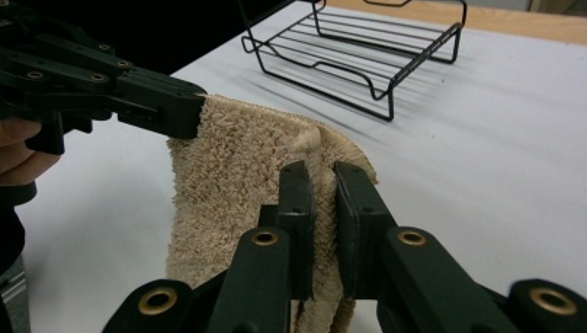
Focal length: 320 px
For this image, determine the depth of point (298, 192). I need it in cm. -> I'd say 8.3 cm.
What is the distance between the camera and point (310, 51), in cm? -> 42.3 cm from the camera.
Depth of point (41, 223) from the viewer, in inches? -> 12.3 in from the camera.
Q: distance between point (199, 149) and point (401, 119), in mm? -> Looks like 197 mm.
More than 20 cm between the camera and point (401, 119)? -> yes
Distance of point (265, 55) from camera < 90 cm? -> yes
